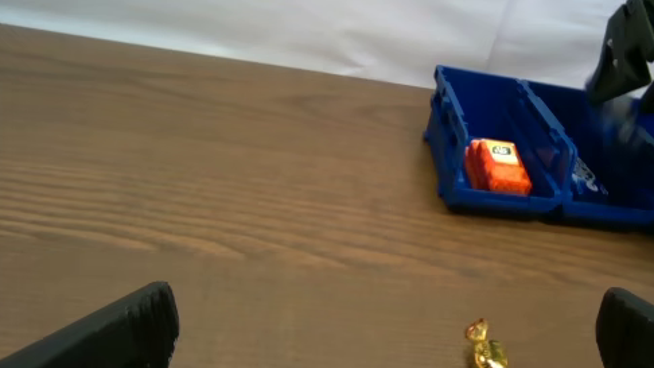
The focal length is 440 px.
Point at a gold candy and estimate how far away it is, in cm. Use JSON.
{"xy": [487, 351], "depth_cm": 27.3}
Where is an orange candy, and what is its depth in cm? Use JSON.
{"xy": [497, 171], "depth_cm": 38.8}
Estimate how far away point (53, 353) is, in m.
0.068
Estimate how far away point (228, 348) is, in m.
0.255
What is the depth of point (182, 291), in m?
0.281
